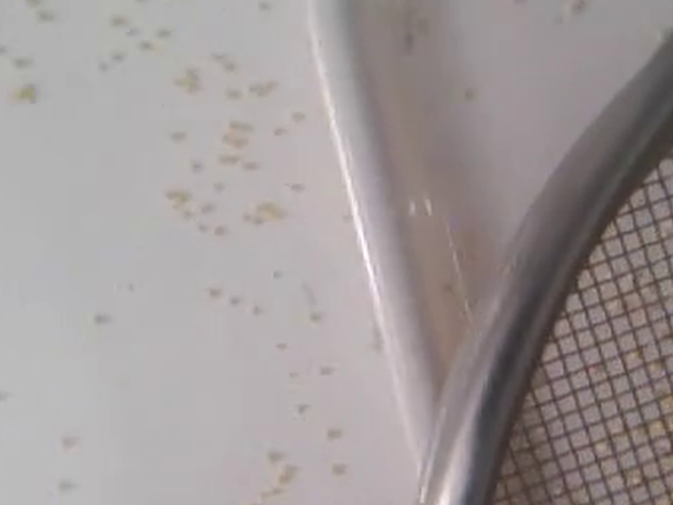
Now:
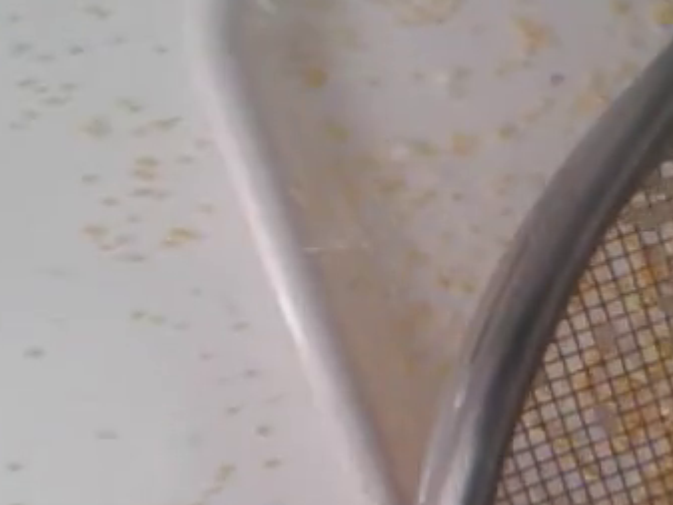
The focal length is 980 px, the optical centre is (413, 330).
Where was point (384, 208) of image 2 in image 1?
[488, 207]
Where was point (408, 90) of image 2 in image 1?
[527, 82]
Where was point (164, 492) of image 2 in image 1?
[223, 486]
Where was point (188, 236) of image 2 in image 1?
[275, 214]
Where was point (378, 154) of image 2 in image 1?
[488, 148]
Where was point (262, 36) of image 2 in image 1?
[378, 6]
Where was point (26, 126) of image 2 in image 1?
[112, 75]
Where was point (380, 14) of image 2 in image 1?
out of view
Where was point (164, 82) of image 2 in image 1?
[266, 44]
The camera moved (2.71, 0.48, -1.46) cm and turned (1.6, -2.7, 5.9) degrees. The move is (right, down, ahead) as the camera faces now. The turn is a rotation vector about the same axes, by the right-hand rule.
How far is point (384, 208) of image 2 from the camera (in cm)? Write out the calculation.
Same point in image 1: (488, 207)
Lens distortion: small
Corrected for the turn = (488, 207) rotated by (-1.6, 2.7, -5.9) degrees = (523, 225)
Parallax in x = 523 - 384 = 139 px
Pixels from centre = 523 - 413 = 110 px
Depth = (focal length × move right - pixels from centre × move ahead) / parallax = (980 × 2.71 - 110 × (-1.46)) / 139 = (2655.8 - (-160.6)) / 139 = 2816.4 / 139 = 20.3 cm
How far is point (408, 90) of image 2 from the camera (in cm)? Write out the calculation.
Same point in image 1: (527, 82)
Lens distortion: small
Corrected for the turn = (527, 82) rotated by (-1.6, 2.7, -5.9) degrees = (548, 97)
Parallax in x = 548 - 408 = 140 px
Pixels from centre = 548 - 413 = 135 px
Depth = (focal length × move right - pixels from centre × move ahead) / parallax = (980 × 2.71 - 135 × (-1.46)) / 140 = (2655.8 - (-197.1)) / 140 = 2852.9 / 140 = 20.4 cm
